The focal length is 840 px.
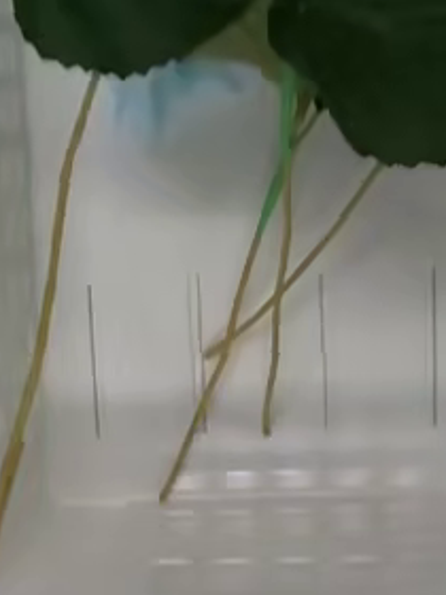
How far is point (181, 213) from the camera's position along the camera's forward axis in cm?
38.4

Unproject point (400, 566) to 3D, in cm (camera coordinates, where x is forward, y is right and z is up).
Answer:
(36.4, 7.5, -11.3)

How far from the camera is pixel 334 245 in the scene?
383mm

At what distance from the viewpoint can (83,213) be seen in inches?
15.18

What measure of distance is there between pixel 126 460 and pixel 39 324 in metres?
0.076

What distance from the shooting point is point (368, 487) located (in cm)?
39.5

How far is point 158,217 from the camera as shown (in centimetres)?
38.5

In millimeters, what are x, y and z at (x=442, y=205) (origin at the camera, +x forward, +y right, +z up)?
(377, 100, 43)

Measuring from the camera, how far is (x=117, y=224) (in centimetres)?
38.6

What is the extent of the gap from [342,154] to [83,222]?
123 mm

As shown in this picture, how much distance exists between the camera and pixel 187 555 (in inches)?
14.32

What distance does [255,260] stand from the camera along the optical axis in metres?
0.386

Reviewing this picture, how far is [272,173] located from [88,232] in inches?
3.54

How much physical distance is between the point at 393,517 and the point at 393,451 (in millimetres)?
30

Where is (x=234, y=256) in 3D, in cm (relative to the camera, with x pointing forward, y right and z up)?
(38.6, 0.5, 2.0)

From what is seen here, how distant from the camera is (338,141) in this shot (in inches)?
14.78

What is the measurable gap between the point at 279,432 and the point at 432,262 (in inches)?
4.19

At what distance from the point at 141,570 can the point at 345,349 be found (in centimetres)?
13.1
